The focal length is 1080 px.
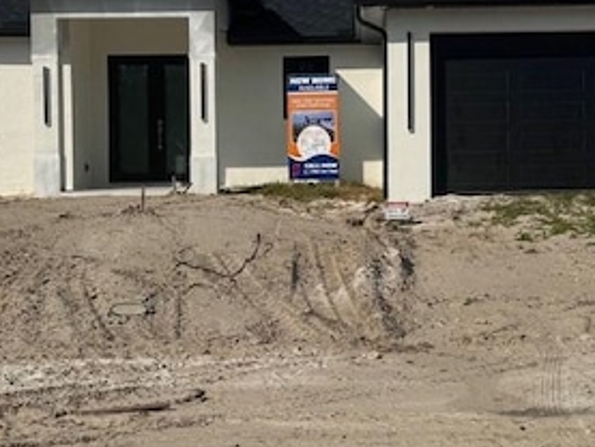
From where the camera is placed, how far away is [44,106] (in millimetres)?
18298

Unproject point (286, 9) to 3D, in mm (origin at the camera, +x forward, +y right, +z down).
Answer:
(21450, -212, -4259)

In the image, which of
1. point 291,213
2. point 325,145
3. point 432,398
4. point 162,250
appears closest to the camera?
point 432,398

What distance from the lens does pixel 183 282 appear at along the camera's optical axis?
1176 centimetres

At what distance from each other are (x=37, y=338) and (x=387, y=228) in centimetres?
616

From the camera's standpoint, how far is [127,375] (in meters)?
9.14

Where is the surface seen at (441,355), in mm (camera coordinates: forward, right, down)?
(9658, 1286, 1176)

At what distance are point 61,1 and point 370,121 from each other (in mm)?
5994

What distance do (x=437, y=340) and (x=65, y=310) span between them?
3.71 m

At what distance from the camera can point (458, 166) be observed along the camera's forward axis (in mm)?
17716

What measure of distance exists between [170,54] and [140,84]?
2.81ft

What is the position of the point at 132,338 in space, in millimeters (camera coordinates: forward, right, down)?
(10391, -1562, 1084)

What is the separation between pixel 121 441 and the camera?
7.22 metres

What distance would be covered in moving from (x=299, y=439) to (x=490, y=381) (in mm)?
2200

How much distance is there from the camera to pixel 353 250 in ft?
43.2

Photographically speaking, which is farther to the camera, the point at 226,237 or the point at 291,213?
the point at 291,213

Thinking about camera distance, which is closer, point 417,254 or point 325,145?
point 417,254

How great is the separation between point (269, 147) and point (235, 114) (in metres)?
0.89

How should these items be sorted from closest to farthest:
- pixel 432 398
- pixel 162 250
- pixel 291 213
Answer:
pixel 432 398
pixel 162 250
pixel 291 213

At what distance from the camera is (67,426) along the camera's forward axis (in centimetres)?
762

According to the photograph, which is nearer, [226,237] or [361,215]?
[226,237]

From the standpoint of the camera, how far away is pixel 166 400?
8244mm

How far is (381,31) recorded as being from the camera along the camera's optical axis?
18900 millimetres
